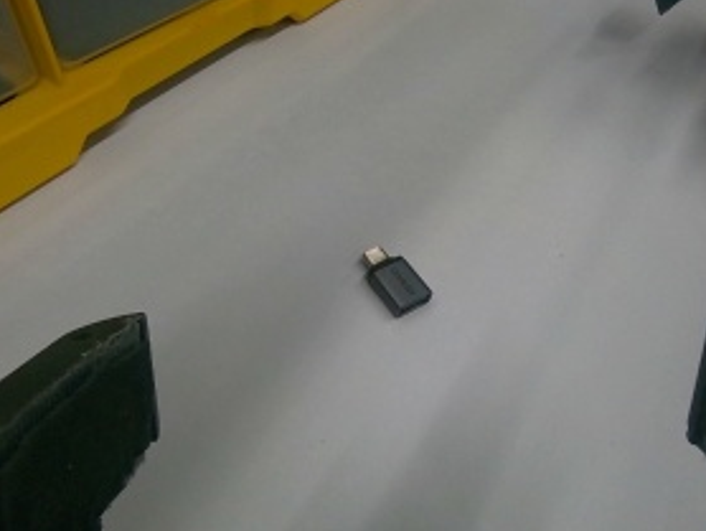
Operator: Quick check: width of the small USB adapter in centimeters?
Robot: 1.6cm or so.
